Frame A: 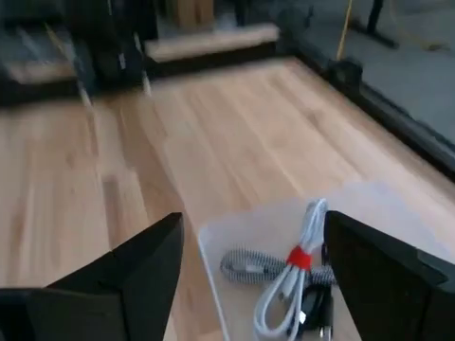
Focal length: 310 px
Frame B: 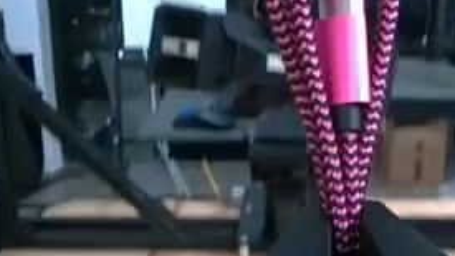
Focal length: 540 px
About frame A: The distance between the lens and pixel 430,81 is 230 cm.
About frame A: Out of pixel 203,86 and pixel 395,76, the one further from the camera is pixel 395,76.
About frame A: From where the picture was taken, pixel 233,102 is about 52 cm away.
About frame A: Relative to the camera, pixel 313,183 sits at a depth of 38 cm.
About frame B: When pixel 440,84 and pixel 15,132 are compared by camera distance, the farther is pixel 440,84.
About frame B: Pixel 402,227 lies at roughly 9 cm from the camera.
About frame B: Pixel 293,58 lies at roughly 10 cm from the camera.
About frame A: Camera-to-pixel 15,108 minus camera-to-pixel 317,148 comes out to 8 cm.
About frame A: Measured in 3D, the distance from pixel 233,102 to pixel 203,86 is 8 cm.
